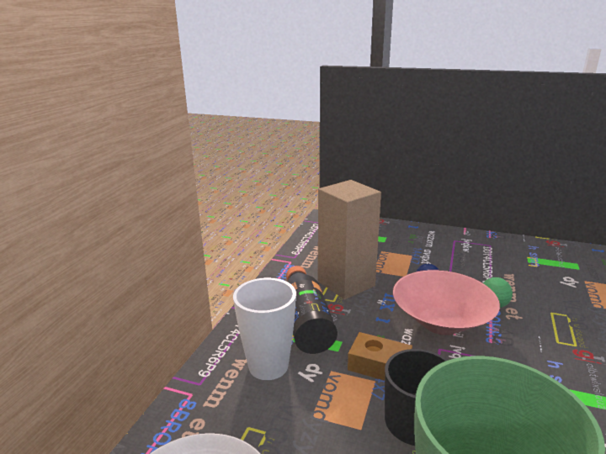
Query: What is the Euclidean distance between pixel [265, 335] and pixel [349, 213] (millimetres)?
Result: 213 mm.
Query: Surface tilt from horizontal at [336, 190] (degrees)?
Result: 0 deg.
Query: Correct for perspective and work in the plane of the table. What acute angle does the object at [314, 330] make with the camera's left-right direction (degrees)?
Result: 80 deg.
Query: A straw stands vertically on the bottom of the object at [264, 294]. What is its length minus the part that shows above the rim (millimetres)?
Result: 96 mm.
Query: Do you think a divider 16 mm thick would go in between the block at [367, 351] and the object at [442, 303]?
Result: Yes.
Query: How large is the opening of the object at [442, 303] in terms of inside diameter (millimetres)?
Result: 129 mm.
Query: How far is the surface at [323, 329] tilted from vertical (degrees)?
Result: 0 deg.
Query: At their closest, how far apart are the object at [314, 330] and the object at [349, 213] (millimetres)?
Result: 27 mm.
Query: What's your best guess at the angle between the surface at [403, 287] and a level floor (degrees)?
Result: 47 deg.
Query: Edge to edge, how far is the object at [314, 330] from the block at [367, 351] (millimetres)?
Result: 23 mm.
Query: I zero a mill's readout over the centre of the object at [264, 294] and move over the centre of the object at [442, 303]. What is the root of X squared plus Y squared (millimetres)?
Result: 241 mm.
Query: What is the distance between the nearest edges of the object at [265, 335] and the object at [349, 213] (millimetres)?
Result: 137 mm.
